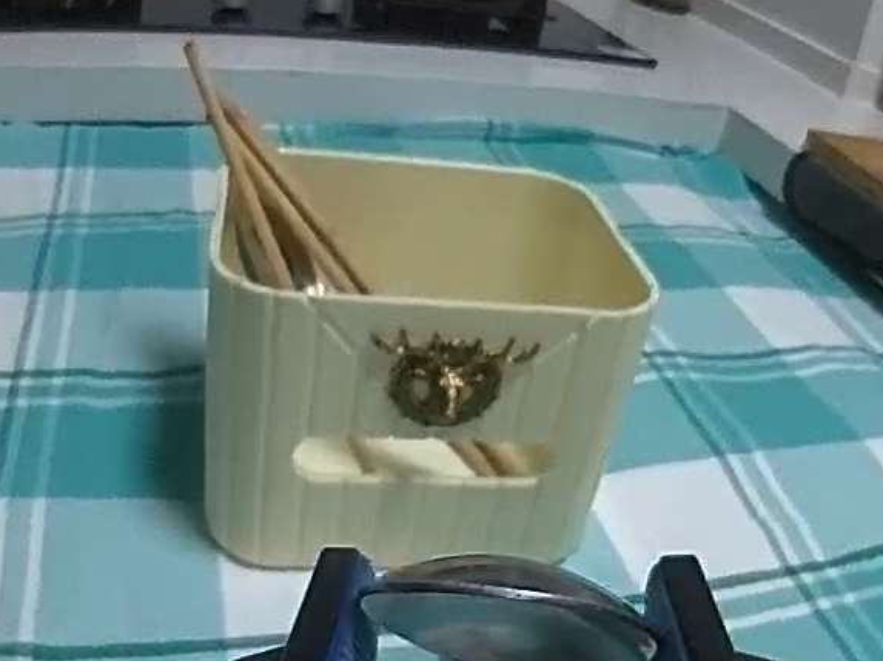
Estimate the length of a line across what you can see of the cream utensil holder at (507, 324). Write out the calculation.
True span ~ 15.1 cm
Edge pixels: (207, 357), (636, 367)
Apparent span = sqrt((636 - 207)**2 + (367 - 357)**2) = 429 px
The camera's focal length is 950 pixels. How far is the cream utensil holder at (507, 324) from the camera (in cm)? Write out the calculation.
Depth = focal length * true span / apparent span = 950 * 15.1 / 429 = 33.4 cm
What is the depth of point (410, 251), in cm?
43.4
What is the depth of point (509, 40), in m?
0.903
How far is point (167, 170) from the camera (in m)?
0.642
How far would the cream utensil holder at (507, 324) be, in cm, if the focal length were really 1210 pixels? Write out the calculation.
Depth = focal length * true span / apparent span = 1210 * 15.1 / 429 = 42.6 cm
